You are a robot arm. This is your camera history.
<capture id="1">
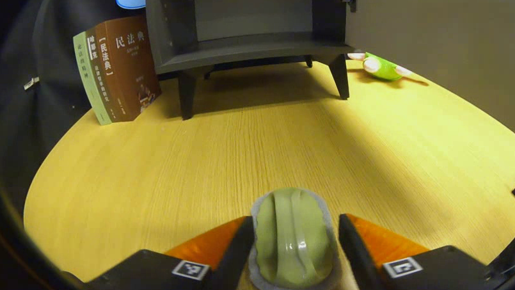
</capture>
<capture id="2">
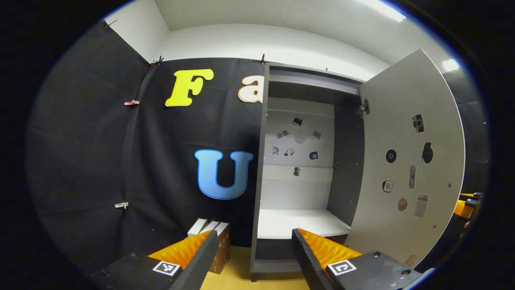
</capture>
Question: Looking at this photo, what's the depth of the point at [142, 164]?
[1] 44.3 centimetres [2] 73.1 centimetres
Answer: [2]

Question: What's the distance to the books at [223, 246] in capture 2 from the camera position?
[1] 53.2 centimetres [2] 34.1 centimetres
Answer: [1]

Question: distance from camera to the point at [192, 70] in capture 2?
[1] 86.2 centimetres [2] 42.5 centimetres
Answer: [1]

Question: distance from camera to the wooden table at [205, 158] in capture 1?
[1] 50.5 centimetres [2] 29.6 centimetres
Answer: [2]

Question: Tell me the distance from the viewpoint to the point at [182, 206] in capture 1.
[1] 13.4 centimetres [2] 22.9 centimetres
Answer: [2]

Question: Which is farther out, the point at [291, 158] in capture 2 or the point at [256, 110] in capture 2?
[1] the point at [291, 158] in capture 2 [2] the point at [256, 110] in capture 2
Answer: [2]

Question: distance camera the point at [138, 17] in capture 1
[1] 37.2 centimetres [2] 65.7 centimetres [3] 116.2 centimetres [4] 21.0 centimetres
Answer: [1]

